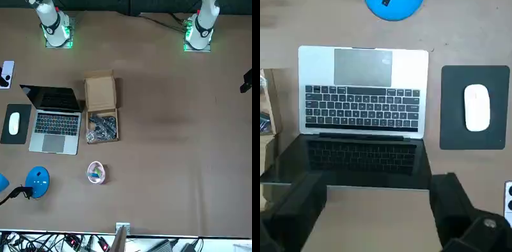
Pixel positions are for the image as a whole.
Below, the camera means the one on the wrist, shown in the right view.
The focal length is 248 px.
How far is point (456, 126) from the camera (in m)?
0.61
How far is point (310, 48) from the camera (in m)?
0.58
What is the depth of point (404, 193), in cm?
63.4
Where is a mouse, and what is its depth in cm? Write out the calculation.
Location: (477, 107)
Edge pixels: (477, 84), (477, 131)
Apparent size = 131 − 84 = 47 px
True size ≈ 11.2 cm
Depth = focal length × true size ÷ apparent size = 248 × 11.2 ÷ 47 = 59.1 cm
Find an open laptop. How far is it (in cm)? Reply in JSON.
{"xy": [364, 105], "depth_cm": 59.6}
